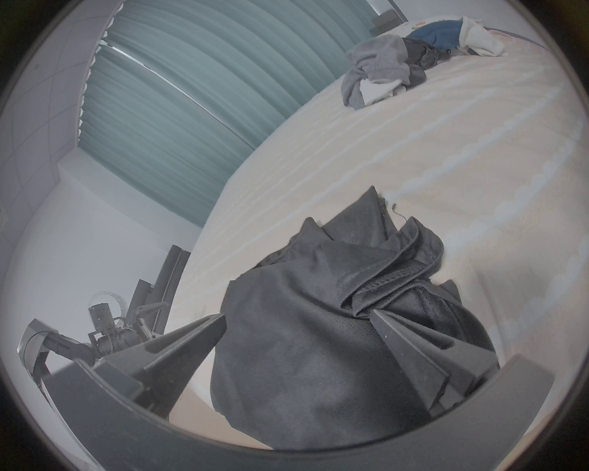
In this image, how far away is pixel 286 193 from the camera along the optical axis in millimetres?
332

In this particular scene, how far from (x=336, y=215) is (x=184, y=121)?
1853 millimetres

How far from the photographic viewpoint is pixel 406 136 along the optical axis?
0.558ft

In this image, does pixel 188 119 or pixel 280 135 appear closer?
pixel 280 135

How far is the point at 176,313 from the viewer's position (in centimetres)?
55.2

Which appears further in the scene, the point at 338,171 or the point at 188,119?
the point at 188,119

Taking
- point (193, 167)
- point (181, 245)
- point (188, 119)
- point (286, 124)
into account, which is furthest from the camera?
point (181, 245)

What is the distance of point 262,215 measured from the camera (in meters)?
0.36

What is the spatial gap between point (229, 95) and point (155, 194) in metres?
1.71

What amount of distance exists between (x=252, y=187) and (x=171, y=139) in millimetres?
1603

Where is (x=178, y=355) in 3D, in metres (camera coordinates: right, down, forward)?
(-0.047, 0.049, 0.046)

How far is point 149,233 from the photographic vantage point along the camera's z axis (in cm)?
174.1

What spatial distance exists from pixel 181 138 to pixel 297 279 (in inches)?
76.53

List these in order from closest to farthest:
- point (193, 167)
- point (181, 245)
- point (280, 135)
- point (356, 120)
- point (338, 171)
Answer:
point (338, 171) → point (356, 120) → point (280, 135) → point (193, 167) → point (181, 245)

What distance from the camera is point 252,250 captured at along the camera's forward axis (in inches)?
12.28

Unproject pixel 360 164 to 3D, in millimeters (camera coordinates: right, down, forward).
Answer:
(98, -105, 211)

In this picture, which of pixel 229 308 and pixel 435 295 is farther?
pixel 229 308

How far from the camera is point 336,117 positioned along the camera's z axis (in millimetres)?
370

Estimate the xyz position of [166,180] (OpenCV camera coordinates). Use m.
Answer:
(-1.634, -0.713, 1.636)

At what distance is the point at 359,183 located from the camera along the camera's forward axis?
0.20 m

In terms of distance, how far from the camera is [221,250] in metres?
0.46

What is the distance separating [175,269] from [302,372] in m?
2.40

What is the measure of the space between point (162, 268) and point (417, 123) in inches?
100.21
